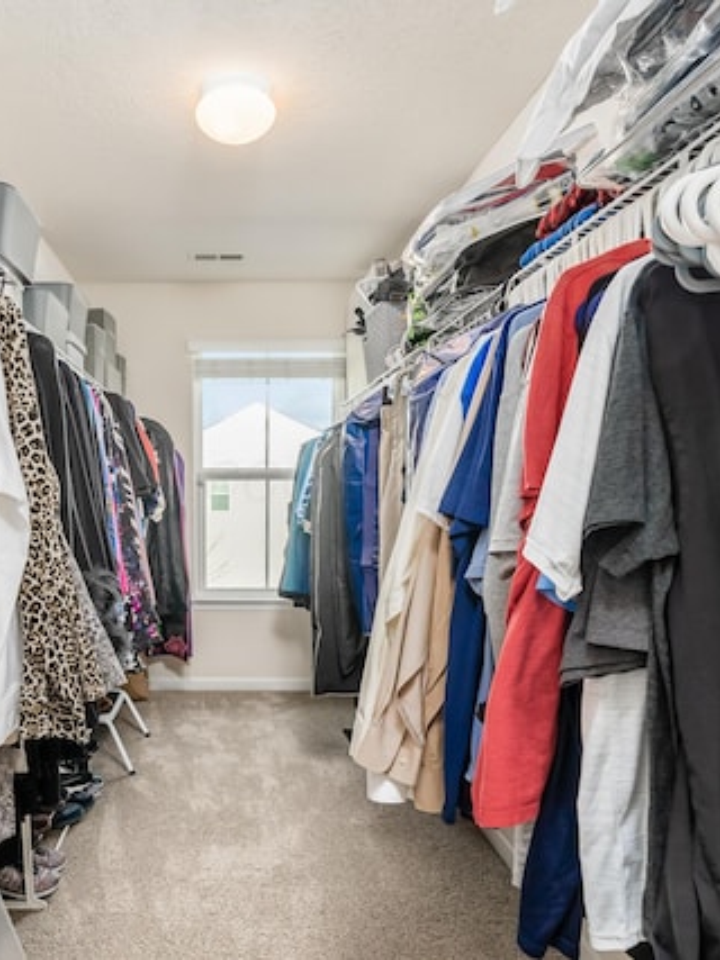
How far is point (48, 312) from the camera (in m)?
2.01
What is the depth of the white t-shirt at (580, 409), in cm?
69.4
